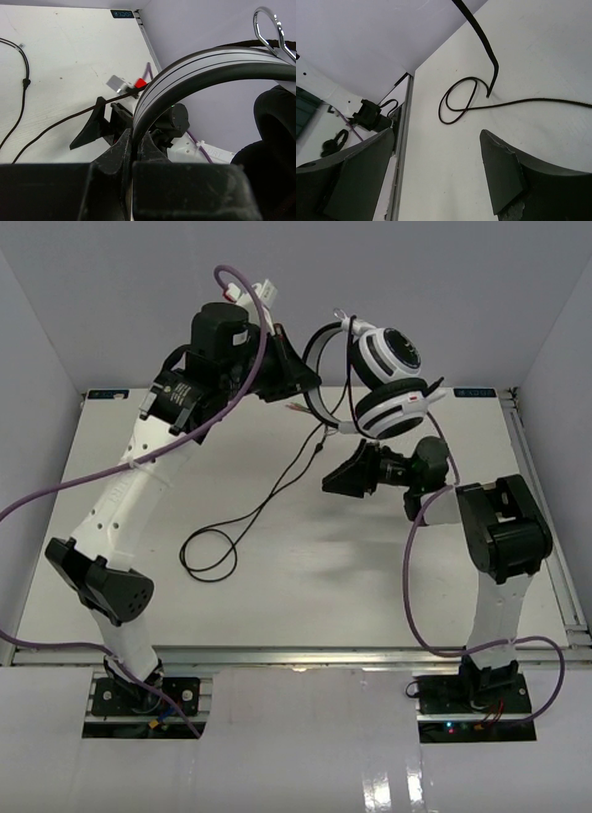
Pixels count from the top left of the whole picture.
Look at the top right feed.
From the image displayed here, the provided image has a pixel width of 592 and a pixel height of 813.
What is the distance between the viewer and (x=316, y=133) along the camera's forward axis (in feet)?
7.52

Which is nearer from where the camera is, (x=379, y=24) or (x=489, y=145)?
(x=489, y=145)

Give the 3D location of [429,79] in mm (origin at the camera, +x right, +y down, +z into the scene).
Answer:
(-51, -118, 631)

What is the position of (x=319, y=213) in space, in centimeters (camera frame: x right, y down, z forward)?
(-4.6, 3.7, 6.5)

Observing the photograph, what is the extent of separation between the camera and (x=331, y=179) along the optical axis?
0.07 meters

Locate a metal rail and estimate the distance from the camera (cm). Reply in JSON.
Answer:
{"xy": [403, 138], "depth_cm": 57.1}

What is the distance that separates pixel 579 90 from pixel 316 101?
116.28 inches

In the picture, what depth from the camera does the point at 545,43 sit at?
1.082 feet

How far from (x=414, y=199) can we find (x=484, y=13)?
579 mm

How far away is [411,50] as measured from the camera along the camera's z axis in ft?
2.50

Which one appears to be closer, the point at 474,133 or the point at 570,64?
the point at 570,64

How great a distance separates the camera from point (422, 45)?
0.75 meters

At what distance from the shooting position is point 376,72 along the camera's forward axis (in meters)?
0.83

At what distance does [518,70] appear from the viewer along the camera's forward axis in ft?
1.13

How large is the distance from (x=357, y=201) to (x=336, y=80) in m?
0.90

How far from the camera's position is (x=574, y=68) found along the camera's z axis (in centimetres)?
26.3

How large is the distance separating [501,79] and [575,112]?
0.521 feet

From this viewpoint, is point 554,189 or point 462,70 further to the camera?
point 462,70
